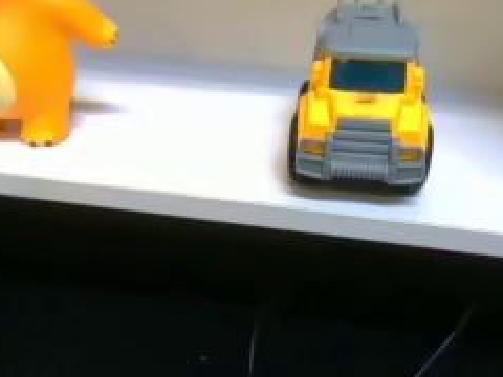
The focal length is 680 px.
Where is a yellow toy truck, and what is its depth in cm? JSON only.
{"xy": [359, 139], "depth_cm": 28.4}
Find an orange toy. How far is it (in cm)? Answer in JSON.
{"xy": [9, 13], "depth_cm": 30.8}
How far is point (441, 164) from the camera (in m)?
0.34
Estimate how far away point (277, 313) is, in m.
0.39
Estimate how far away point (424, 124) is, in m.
0.29
